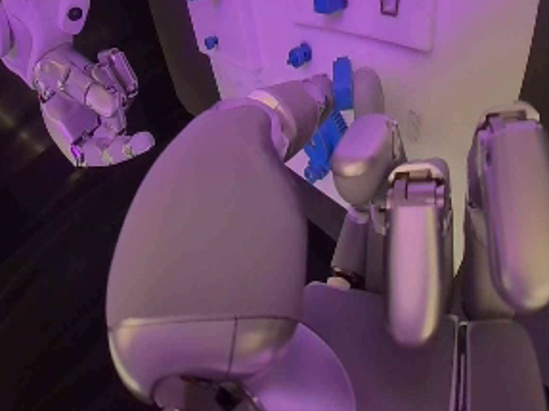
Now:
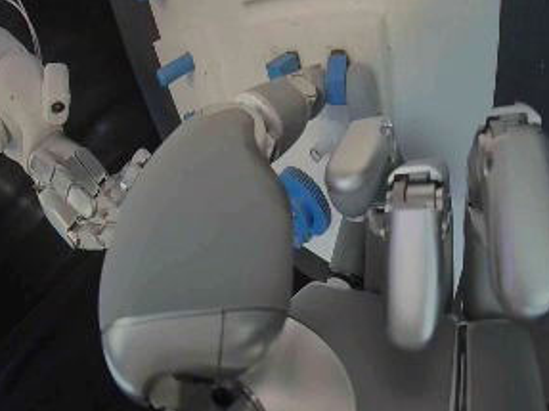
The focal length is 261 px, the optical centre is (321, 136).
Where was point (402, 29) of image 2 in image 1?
out of view
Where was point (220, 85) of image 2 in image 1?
[250, 6]
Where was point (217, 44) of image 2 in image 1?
out of view
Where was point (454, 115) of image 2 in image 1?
[494, 43]
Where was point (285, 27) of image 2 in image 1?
out of view
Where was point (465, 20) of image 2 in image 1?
out of view
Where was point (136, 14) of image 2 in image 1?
out of view
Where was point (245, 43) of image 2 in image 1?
out of view
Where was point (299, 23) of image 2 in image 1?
out of view
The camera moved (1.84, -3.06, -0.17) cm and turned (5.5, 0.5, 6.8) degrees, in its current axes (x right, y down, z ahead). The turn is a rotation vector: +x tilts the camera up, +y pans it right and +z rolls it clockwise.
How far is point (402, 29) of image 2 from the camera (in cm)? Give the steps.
Same point in image 1: out of view, so can't triangulate
Depth by eye ≈ 12.0 cm
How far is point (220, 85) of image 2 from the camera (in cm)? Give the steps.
Same point in image 1: (250, 6)
Lens distortion: too large to triangulate
Depth by eye ≈ 25.5 cm
